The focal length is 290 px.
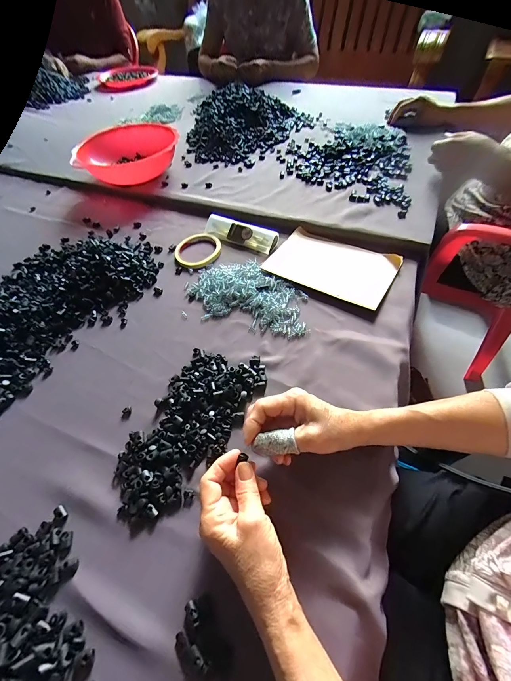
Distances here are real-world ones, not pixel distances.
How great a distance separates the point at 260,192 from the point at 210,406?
54.8 centimetres

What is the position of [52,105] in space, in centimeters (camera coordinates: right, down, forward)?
(-85.3, -98.4, 122.5)

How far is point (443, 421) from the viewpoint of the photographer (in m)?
0.310

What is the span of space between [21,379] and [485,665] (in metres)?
0.599

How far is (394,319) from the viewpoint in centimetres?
45.0

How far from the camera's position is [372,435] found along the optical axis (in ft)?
0.996

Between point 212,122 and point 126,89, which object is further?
point 126,89

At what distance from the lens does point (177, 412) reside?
36.4 centimetres

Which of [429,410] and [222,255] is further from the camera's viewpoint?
[222,255]

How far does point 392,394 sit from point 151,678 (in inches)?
14.21

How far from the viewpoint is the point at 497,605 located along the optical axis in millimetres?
254

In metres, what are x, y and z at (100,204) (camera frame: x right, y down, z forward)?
(-0.381, -0.334, 0.718)

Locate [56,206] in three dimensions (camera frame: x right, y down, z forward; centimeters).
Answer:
(-50.0, -33.6, 73.4)

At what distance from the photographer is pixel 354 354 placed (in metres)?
0.415

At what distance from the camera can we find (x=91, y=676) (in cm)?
24.3

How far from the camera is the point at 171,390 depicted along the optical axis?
0.392m

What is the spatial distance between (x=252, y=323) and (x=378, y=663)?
0.388 metres

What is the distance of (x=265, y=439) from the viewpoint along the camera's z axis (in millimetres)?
288

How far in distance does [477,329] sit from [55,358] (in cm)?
129.9

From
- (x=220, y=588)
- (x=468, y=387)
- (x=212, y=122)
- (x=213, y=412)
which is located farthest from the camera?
(x=468, y=387)

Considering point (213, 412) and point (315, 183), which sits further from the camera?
point (315, 183)

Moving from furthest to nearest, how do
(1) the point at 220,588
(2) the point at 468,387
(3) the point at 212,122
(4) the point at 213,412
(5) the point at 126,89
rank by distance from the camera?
(5) the point at 126,89 > (2) the point at 468,387 > (3) the point at 212,122 > (4) the point at 213,412 > (1) the point at 220,588

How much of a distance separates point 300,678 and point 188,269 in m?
0.527
